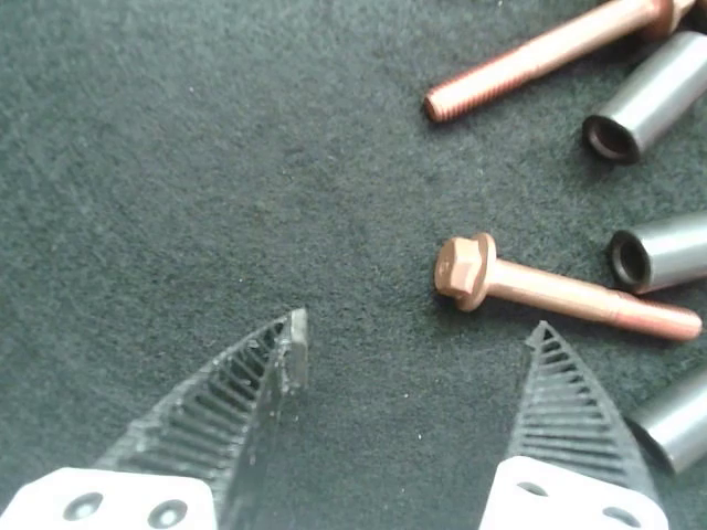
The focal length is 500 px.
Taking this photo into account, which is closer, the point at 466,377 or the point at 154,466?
the point at 154,466

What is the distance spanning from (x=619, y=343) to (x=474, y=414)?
0.044 metres

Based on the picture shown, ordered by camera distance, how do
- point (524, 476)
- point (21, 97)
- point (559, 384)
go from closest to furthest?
point (524, 476) → point (559, 384) → point (21, 97)

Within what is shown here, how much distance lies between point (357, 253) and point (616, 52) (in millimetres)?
90

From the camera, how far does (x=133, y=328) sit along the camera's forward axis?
130mm

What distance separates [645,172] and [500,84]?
4.8 cm

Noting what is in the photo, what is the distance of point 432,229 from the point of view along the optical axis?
13.5cm

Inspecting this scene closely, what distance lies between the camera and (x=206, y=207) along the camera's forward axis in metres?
0.131

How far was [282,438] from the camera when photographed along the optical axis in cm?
13.3

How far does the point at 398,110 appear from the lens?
13.5 centimetres

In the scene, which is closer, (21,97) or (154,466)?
(154,466)

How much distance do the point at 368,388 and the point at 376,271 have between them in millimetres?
31

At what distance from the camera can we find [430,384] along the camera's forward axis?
13.5 cm

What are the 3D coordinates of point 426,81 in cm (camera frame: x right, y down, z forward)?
(2.2, -4.7, 13.5)

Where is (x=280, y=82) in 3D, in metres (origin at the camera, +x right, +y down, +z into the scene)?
(-0.017, -0.046, 0.133)

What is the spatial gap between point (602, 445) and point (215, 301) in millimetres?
92

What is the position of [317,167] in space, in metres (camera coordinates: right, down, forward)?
(-0.007, -0.024, 0.133)

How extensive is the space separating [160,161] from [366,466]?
97 millimetres

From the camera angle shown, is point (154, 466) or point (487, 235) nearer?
point (154, 466)

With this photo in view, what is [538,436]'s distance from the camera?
87 millimetres

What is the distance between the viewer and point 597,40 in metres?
0.129

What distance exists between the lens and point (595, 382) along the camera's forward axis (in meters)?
0.099

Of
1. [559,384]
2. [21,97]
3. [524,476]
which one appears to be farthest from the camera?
[21,97]
